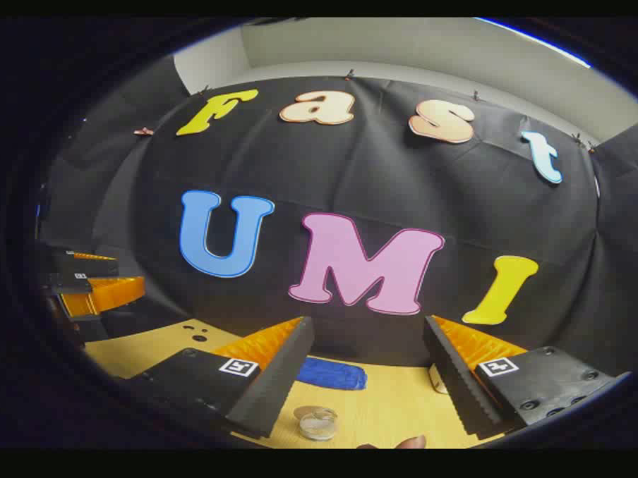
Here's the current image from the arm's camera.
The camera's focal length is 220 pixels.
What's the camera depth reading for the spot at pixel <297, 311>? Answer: 0.65 m
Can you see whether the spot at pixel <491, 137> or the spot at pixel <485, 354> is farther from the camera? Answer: The spot at pixel <491, 137>
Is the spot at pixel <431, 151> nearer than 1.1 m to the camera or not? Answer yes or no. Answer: Yes
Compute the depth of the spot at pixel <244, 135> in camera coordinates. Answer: 0.63 m
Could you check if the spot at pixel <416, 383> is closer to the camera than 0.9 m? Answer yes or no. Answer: Yes
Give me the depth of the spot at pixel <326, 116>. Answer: 0.57 m
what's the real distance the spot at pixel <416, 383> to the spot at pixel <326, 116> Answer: 1.10 m
